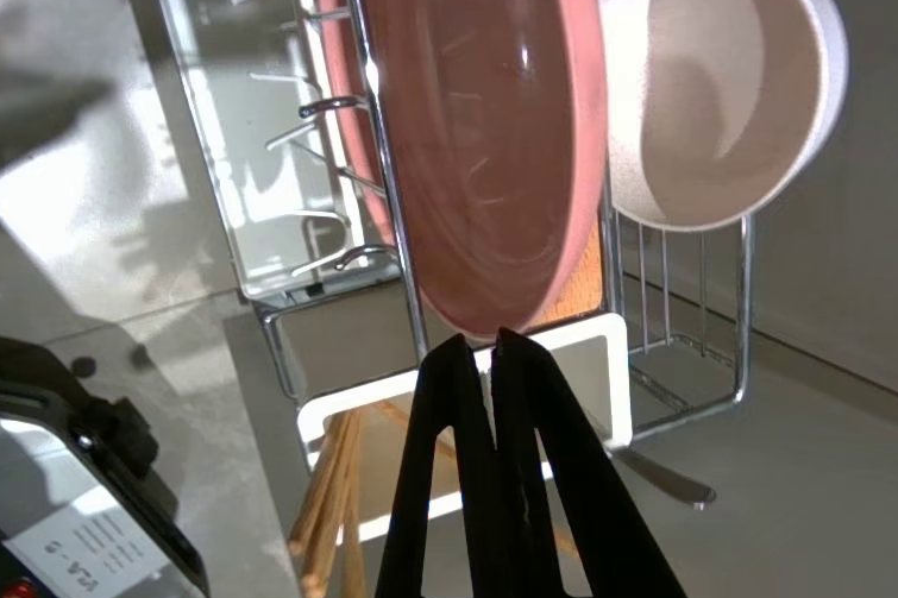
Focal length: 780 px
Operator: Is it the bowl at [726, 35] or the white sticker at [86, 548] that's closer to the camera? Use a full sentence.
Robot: Checking the bowl at [726, 35] against the white sticker at [86, 548], the one with less depth is the bowl.
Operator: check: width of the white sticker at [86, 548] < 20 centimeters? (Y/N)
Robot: Y
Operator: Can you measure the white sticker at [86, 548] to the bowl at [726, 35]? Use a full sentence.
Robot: The 3D distance between the white sticker at [86, 548] and the bowl at [726, 35] comes to 61.9 centimeters.
